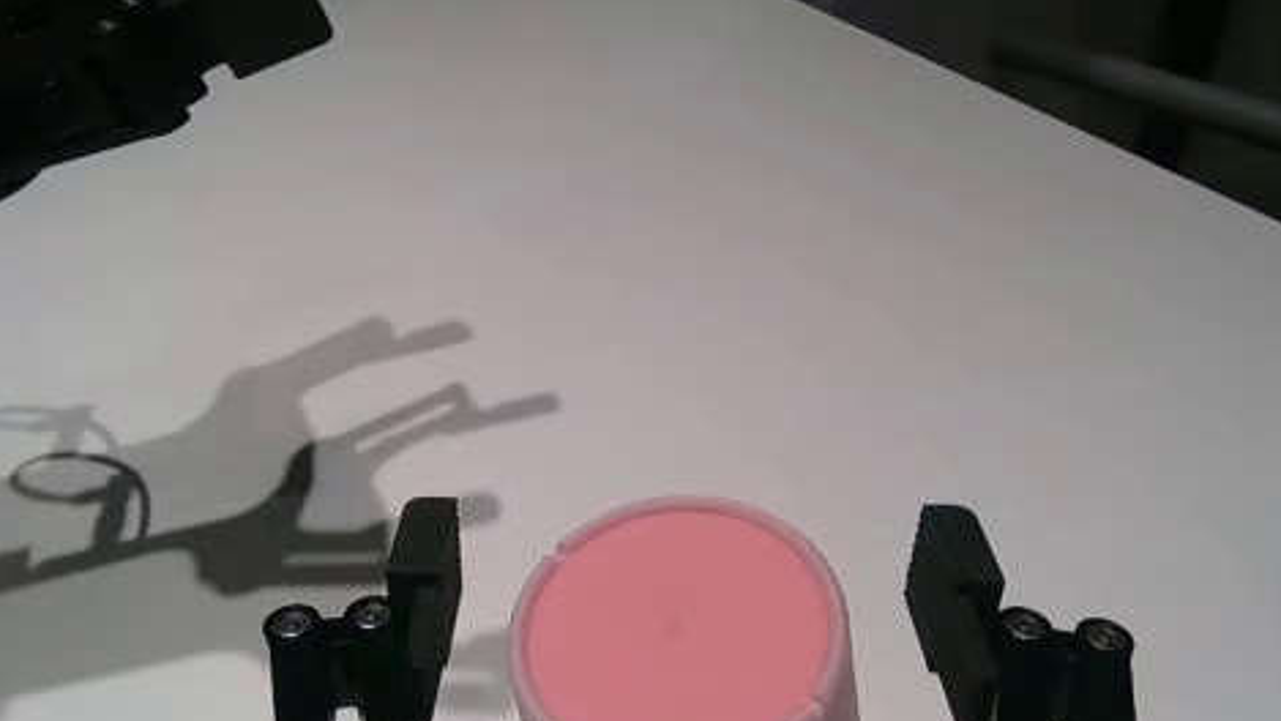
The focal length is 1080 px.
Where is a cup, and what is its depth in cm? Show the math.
Location: (681, 637)
Opposite edges: (511, 628), (847, 626)
Size in the image = sqrt((847 - 511)^2 + (628 - 626)^2) = 336 px
True size ≈ 5.2 cm
Depth = focal length * true size / size in the image = 1080 * 5.2 / 336 = 16.7 cm
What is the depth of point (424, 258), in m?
0.395
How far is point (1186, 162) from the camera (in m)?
0.880
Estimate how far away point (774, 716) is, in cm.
15.2
